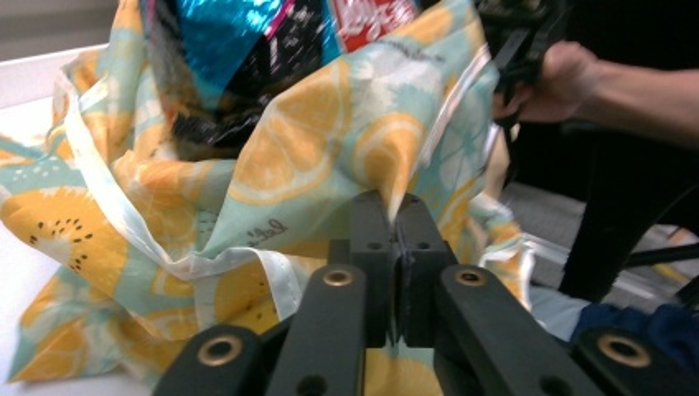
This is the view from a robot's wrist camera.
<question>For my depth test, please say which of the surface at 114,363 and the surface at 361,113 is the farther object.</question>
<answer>Given the surface at 114,363 and the surface at 361,113, the farther one from the lens is the surface at 114,363.</answer>
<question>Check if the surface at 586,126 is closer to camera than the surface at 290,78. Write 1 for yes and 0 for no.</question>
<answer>0</answer>
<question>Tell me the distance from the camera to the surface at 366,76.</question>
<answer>As far as I can tell, the surface at 366,76 is 9.6 centimeters from the camera.</answer>
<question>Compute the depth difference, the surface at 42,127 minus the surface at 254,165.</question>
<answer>Compared with the surface at 254,165, the surface at 42,127 is farther from the lens by 21.5 centimeters.</answer>
